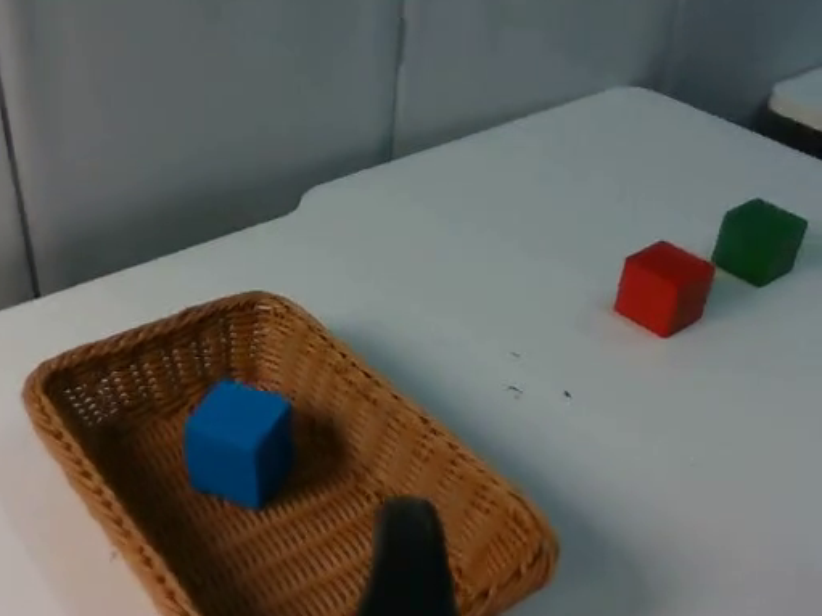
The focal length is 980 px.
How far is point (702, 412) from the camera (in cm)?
69.5
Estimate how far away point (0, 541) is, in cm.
58.5
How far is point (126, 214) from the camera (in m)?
0.873
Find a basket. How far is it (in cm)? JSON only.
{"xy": [197, 319], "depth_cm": 66.5}
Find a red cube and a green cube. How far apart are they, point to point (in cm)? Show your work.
Red cube: pixel (661, 290), depth ≈ 75.5 cm
Green cube: pixel (761, 240), depth ≈ 81.9 cm
Offset in the image plane ≈ 11.1 cm
Depth offset = 81.9 − 75.5 = 6.4 cm
Straight-line distance = √(offset in the image plane² + depth offset²) = √(11.1² + 6.4²) = 12.8 cm
